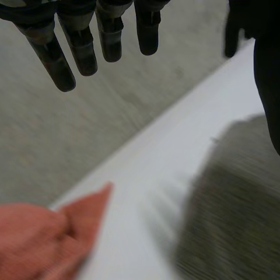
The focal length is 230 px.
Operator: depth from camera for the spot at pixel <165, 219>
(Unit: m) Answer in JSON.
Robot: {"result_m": 0.286}
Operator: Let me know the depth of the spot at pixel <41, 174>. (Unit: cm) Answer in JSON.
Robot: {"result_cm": 66.8}
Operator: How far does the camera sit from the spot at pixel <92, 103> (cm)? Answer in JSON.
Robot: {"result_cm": 67.6}
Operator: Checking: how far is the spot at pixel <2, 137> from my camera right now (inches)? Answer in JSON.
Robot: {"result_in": 24.7}
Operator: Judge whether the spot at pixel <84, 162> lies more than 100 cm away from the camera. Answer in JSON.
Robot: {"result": false}
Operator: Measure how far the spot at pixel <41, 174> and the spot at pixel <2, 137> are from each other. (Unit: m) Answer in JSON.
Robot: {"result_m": 0.141}
